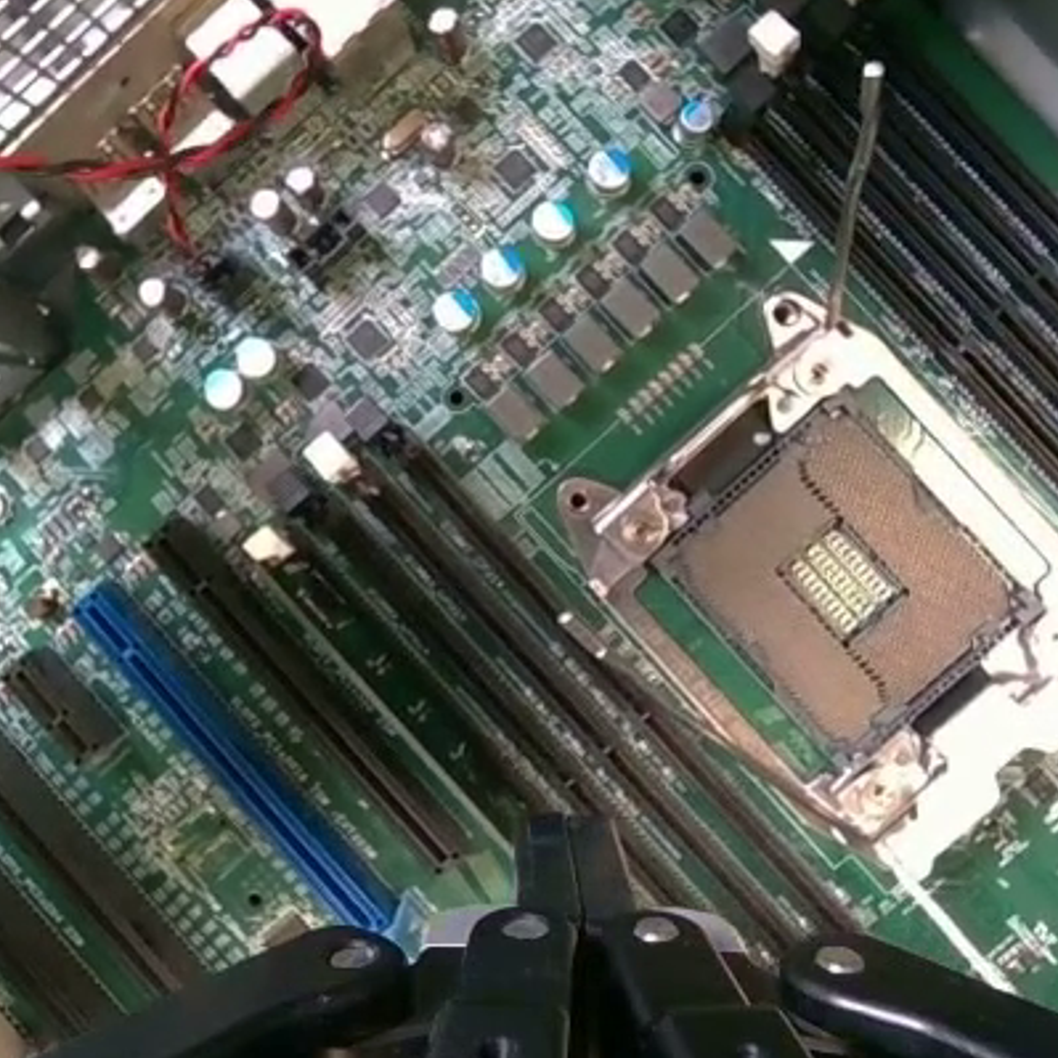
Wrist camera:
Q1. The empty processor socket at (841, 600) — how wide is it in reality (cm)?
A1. 5.9 cm

